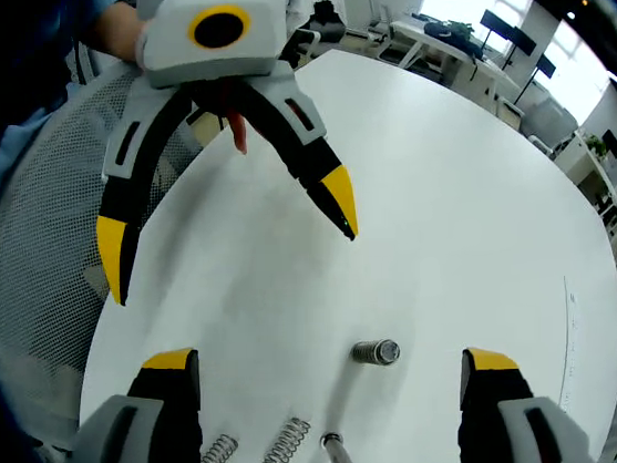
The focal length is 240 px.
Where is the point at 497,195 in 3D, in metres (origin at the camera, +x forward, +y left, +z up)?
(0.264, -0.281, 0.059)

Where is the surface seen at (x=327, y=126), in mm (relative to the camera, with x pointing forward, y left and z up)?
(290, -23, 140)

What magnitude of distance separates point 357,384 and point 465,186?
278mm

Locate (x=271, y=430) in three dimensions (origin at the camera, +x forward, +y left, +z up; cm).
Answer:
(12.6, 3.2, -14.7)

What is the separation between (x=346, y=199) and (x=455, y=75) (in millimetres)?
2643

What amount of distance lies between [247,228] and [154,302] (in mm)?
111

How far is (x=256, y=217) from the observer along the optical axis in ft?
0.704

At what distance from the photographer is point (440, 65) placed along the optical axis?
2.312 meters

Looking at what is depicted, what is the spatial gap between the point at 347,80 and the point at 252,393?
487mm

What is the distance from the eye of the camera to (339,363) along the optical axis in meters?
0.157

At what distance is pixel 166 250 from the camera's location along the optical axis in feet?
0.629

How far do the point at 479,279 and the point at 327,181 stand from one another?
0.636 feet

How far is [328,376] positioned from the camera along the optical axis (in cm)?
15.1

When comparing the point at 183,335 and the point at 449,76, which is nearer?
the point at 183,335

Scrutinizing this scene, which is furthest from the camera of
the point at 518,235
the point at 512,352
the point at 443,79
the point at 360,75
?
the point at 443,79

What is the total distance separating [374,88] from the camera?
37.3cm

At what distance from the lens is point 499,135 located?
36.8 centimetres

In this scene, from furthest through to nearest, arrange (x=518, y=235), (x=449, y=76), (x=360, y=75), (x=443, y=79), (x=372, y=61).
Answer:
(x=443, y=79) > (x=449, y=76) > (x=372, y=61) > (x=360, y=75) > (x=518, y=235)

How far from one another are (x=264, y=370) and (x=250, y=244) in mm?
106

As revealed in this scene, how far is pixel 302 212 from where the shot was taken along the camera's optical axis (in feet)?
0.724

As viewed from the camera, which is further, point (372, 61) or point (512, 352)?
point (372, 61)

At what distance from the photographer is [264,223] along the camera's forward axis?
0.212 metres

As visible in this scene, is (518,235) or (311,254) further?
(518,235)
